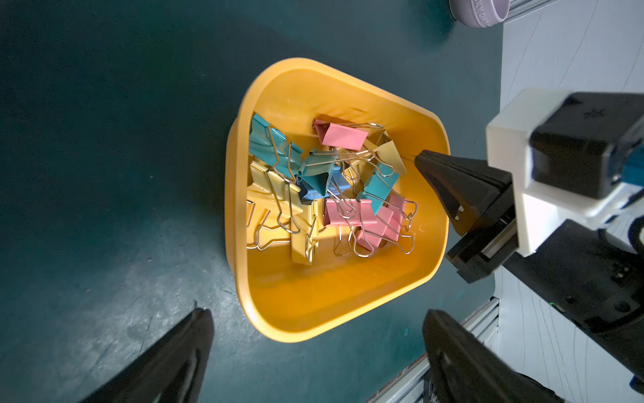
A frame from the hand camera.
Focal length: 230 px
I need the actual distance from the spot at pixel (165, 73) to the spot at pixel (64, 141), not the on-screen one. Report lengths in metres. 0.064
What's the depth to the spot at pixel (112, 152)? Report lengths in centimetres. 13.0
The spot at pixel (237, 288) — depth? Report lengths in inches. 4.6
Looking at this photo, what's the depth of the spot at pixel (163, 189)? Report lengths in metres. 0.146
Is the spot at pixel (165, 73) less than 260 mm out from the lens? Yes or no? yes
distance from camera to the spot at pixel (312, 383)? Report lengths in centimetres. 22.9
